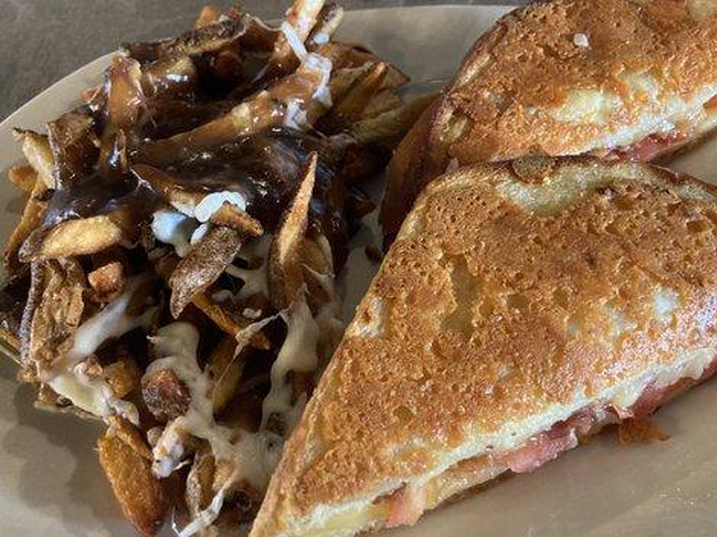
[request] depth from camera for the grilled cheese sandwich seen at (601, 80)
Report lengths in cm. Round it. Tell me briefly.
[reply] That's 45 centimeters.
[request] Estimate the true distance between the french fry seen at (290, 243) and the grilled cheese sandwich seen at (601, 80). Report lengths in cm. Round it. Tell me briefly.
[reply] Around 13 centimeters.
